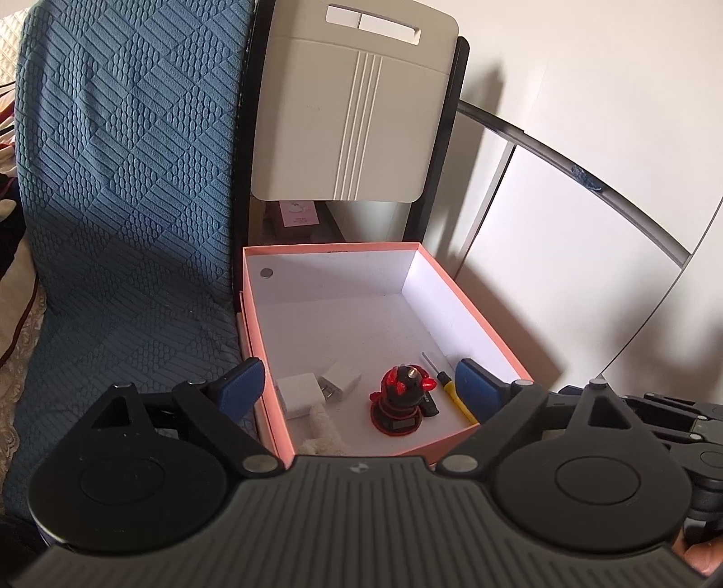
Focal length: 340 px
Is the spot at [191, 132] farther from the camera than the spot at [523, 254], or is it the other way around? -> spot at [523, 254]
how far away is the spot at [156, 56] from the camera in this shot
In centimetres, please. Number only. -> 29.7
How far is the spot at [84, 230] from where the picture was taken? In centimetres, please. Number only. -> 37.8
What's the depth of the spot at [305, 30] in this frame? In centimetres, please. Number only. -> 35.2
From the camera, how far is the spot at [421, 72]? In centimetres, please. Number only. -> 45.0
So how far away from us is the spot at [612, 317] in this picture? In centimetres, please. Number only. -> 40.0
